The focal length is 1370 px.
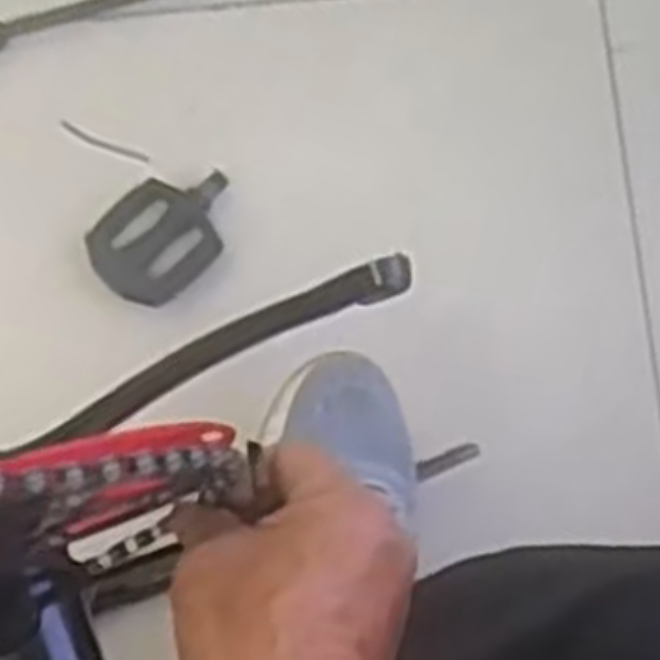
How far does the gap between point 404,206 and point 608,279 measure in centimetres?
16.8

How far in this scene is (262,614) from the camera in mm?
440

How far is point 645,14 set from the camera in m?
1.041

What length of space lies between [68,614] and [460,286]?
55.0 centimetres

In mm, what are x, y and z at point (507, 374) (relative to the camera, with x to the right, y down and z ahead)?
(123, 31, 943)

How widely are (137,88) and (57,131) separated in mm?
70

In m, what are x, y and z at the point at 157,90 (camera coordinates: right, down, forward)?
(-0.132, -0.184, 1.091)

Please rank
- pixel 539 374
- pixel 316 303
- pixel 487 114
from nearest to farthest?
pixel 316 303 → pixel 539 374 → pixel 487 114

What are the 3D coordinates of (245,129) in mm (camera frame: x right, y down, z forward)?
(-64, -153, 1076)

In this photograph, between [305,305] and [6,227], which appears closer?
[305,305]

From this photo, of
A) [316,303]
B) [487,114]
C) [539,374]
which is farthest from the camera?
[487,114]

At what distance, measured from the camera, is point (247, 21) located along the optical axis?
1.093 m

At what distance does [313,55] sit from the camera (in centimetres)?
108.5

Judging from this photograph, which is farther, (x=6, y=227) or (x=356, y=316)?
(x=6, y=227)

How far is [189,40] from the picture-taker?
1096 millimetres

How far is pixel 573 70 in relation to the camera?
1035 mm

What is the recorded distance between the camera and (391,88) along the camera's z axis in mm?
1066

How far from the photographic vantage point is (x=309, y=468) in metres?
0.489

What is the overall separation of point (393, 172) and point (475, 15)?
0.142 metres

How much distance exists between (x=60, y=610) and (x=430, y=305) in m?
0.537

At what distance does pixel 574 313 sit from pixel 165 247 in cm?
30.6

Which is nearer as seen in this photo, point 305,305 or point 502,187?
point 305,305

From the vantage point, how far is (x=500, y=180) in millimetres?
1003
